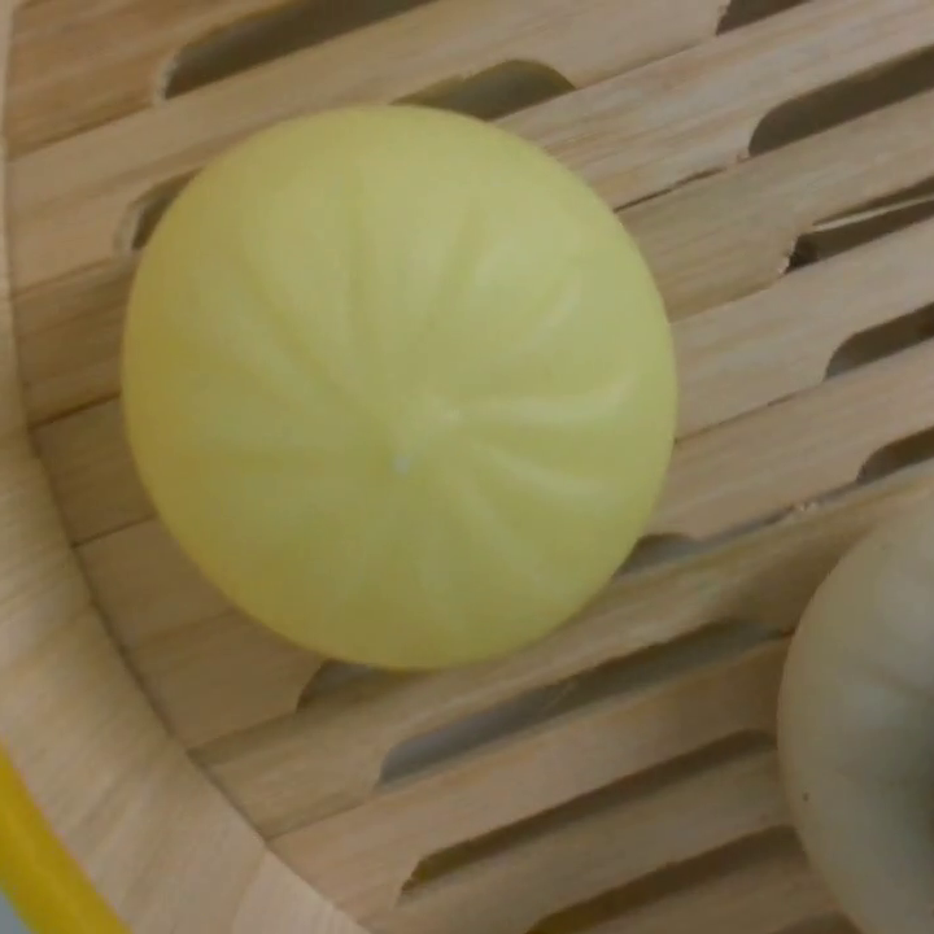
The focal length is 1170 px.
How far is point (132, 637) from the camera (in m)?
0.137
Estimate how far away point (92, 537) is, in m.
0.135
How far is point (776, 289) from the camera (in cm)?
13.8
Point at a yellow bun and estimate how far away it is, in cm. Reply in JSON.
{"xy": [398, 382], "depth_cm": 10.0}
